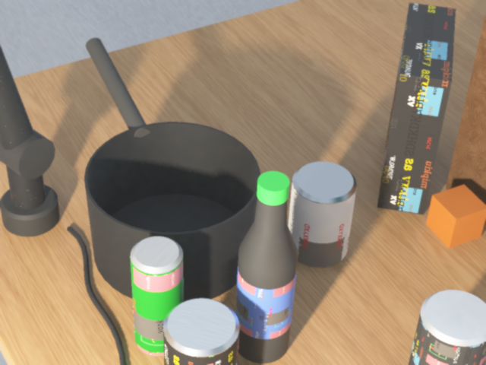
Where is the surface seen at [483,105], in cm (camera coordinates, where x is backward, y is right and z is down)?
(-115.4, 29.0, -9.3)

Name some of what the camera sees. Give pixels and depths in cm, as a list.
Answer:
- block (456, 216): 115.1 cm
- bottle (266, 275): 94.3 cm

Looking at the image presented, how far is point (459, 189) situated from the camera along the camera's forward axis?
118.9cm

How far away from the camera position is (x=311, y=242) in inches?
43.87

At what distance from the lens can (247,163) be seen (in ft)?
3.719

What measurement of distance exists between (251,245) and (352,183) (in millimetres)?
204

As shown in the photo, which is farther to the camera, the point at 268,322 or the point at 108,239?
the point at 108,239

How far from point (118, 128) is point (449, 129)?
470 mm

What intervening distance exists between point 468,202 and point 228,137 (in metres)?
0.305

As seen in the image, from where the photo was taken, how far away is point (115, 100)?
1188 mm

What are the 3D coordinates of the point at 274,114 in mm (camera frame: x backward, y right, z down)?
(-1379, 45, -98)

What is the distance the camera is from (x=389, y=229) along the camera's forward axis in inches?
47.27

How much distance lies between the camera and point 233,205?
1.200m

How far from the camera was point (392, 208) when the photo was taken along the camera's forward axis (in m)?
1.227

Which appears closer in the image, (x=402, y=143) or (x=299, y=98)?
(x=402, y=143)

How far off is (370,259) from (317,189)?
133 mm

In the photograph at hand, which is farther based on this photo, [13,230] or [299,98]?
[299,98]

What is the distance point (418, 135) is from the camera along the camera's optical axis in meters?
1.147
